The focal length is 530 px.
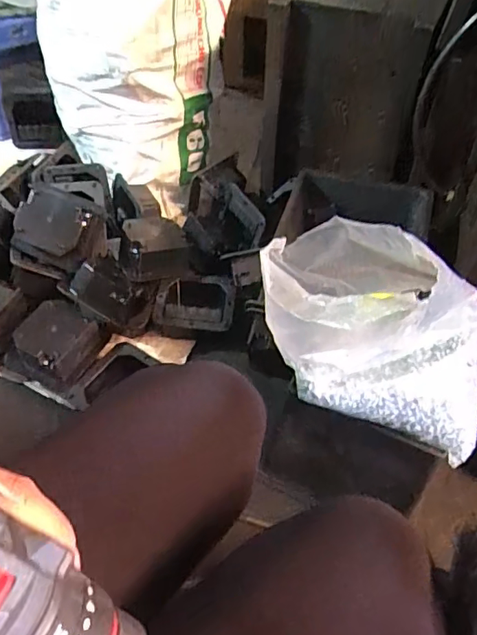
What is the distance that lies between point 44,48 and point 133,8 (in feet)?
0.787

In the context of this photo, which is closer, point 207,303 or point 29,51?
point 207,303

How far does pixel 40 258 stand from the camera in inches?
37.78

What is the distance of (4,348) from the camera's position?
91.5 cm

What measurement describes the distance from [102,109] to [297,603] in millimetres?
1051

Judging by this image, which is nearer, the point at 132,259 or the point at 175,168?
the point at 132,259

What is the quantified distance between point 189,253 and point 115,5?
0.498m

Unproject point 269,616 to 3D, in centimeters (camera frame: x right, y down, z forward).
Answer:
(2.0, 19.4, 32.9)

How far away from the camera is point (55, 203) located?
3.174 feet

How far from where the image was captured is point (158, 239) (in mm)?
1012

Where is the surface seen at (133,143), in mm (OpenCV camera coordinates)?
(-225, -371, 1153)

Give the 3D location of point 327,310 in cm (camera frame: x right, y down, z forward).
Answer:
(8.6, -0.6, 50.8)

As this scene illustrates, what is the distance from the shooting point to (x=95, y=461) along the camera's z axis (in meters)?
0.409

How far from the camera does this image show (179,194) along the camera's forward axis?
1.221 m

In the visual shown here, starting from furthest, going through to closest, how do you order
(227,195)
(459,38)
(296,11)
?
(227,195)
(296,11)
(459,38)

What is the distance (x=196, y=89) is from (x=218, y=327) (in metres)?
0.514

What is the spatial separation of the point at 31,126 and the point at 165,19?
543 mm

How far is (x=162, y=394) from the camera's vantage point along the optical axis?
1.486 feet

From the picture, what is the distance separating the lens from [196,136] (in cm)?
118.6

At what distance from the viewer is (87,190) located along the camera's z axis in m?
0.988

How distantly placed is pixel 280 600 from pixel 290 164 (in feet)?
3.220

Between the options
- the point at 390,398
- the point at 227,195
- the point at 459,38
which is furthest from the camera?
the point at 227,195

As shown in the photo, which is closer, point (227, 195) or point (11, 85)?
point (227, 195)
